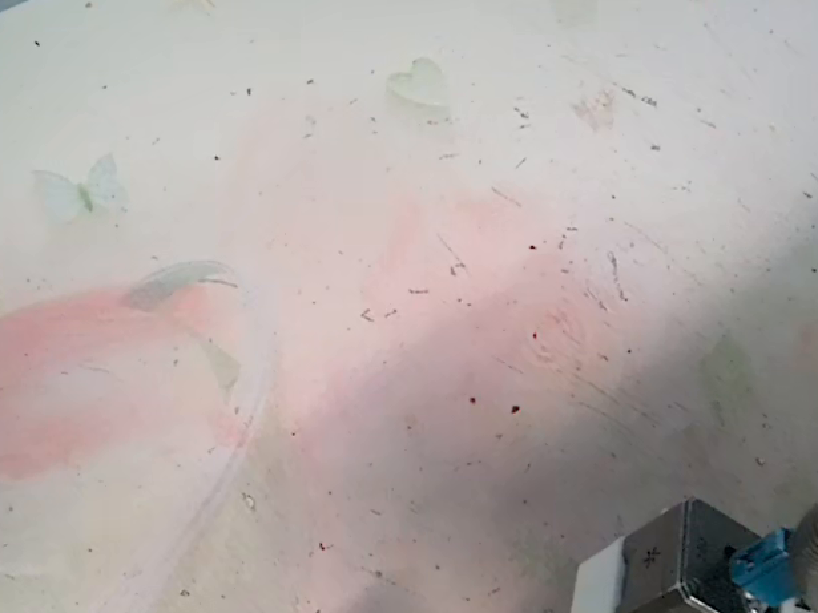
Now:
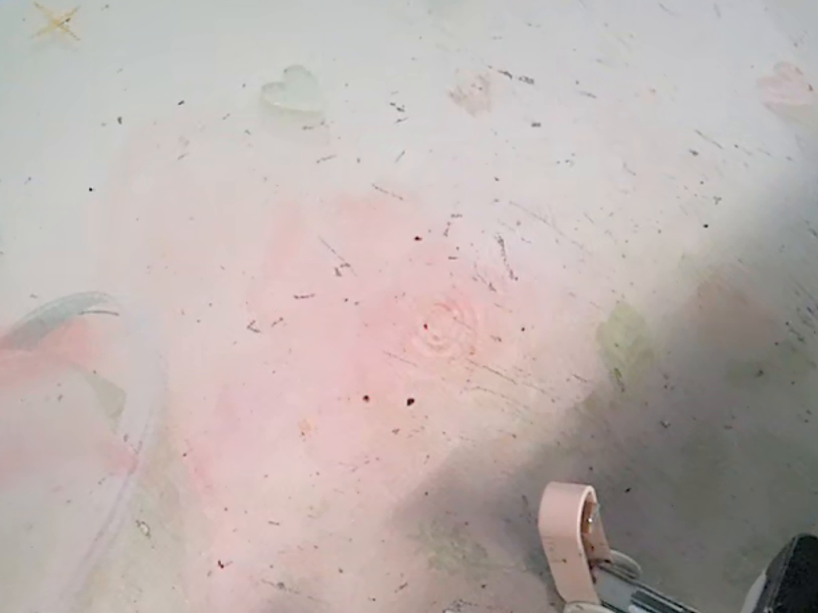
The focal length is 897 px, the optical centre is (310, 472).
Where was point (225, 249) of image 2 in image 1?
[343, 234]
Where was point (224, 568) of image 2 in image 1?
[324, 550]
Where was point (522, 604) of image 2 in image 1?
out of view
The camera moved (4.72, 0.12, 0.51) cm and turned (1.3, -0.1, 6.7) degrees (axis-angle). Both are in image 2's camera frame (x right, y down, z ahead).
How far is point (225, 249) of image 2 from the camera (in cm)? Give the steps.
Same point in image 1: (343, 234)
Lens distortion: small, but non-square pixels can throw off triangulation
Depth ~ 44.6 cm
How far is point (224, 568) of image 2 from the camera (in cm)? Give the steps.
Same point in image 1: (324, 550)
Lens distortion: small
Corrected for the turn = (324, 550) rotated by (-1.3, 0.1, -6.7) degrees = (336, 568)
Parallax in x = 336 - 224 = 112 px
Pixels from centre = 336 - 310 = 26 px
Depth = (focal length * move right - pixels from centre * move ahead) / parallax = (897 * 4.72 - 26 * 0.51) / 112 = (4233.84 - 13.26) / 112 = 4220.58 / 112 = 37.7 cm
